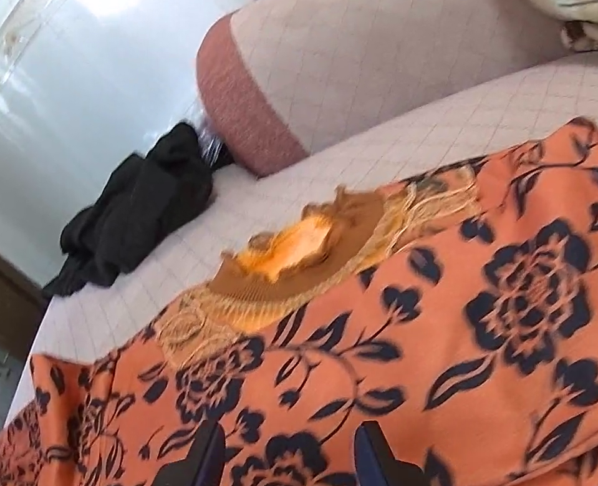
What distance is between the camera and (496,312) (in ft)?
0.49

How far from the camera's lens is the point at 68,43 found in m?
0.59

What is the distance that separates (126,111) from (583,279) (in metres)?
0.79

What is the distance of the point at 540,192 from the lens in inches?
6.92

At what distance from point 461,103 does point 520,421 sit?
315 mm

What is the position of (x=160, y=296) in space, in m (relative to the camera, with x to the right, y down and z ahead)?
(-0.140, 0.050, 0.369)

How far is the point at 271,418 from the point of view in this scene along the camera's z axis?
0.563ft

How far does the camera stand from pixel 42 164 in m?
0.76

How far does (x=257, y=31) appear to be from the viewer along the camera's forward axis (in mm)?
405

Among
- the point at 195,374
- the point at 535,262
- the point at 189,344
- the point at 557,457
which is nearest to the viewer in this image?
the point at 557,457

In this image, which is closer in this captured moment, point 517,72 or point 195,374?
point 195,374

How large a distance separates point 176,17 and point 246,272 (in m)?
0.55

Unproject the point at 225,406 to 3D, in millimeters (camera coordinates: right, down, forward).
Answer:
(-40, 87, 192)

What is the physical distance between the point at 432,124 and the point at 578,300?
24.5cm

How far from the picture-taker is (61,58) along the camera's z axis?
60.6 cm

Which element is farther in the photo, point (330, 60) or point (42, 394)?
point (330, 60)

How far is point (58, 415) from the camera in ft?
0.88

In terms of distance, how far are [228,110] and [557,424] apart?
17.80 inches

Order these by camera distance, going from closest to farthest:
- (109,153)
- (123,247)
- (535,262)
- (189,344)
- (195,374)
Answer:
1. (535,262)
2. (195,374)
3. (189,344)
4. (123,247)
5. (109,153)

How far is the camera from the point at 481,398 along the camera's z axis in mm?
127

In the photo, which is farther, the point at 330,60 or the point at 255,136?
the point at 255,136

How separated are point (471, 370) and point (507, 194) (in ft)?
0.36

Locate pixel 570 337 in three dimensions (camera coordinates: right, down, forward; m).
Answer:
(0.107, 0.031, 0.120)
